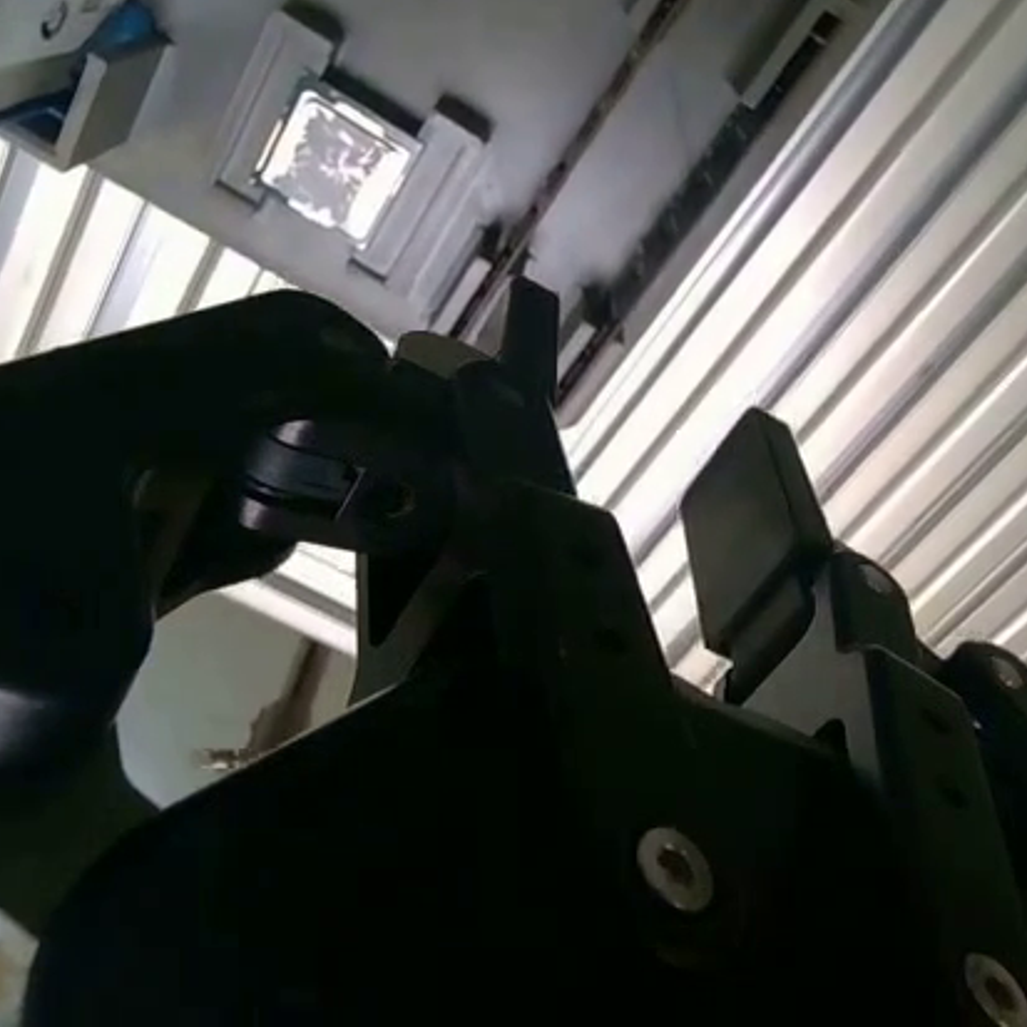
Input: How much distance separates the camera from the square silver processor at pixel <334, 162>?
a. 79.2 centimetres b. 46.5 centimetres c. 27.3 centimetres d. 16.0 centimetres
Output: c
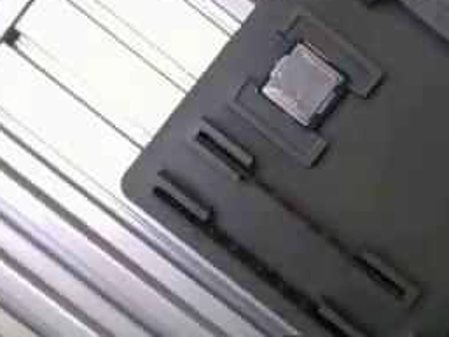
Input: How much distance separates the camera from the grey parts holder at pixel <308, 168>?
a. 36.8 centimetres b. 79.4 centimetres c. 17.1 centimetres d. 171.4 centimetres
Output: a
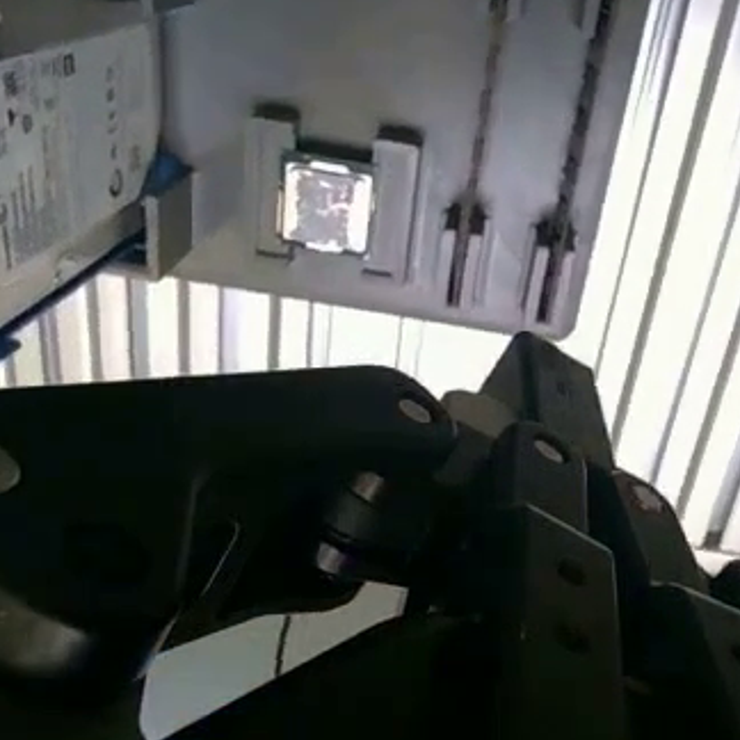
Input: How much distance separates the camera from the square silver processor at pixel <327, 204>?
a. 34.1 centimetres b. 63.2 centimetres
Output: a
